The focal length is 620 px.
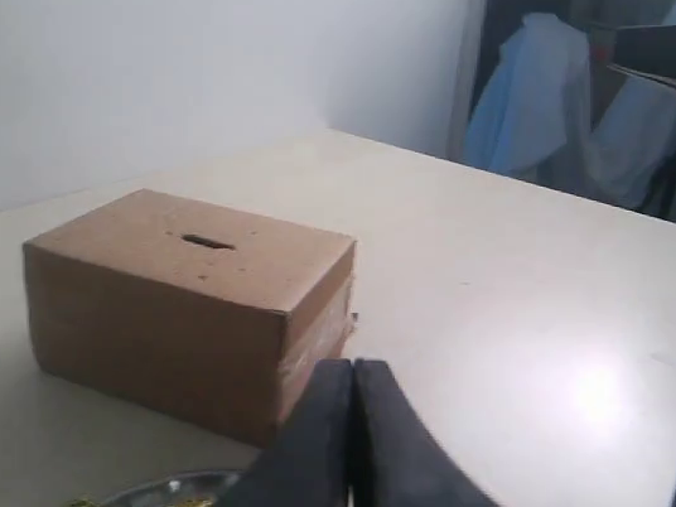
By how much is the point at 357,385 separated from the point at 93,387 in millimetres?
387

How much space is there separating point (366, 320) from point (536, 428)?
0.566ft

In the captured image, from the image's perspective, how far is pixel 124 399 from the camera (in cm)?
43.6

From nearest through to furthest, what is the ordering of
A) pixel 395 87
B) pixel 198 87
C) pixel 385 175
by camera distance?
1. pixel 198 87
2. pixel 385 175
3. pixel 395 87

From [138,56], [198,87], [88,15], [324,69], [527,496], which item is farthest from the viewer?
[324,69]

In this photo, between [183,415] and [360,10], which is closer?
[183,415]

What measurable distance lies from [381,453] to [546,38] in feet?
5.18

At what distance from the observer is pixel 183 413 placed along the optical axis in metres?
0.42

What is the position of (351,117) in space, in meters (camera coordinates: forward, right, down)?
(1.156, 0.025, -0.254)

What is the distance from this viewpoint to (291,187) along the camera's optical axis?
849mm

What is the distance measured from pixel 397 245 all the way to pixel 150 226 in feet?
1.07

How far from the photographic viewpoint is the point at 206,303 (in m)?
0.38

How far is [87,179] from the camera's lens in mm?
765

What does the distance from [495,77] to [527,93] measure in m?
0.10

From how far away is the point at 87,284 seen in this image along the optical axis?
1.323 ft

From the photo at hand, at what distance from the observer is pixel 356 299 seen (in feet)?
1.93

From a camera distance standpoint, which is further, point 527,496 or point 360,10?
point 360,10

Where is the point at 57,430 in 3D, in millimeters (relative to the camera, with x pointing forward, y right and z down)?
(409, -180, 113)

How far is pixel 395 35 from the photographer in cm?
117.4

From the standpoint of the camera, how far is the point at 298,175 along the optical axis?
894mm

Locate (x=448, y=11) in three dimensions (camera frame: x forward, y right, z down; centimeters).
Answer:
(129.9, 23.3, -50.9)

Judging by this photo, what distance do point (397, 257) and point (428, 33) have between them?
29.48 inches

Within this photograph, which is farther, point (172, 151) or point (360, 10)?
point (360, 10)
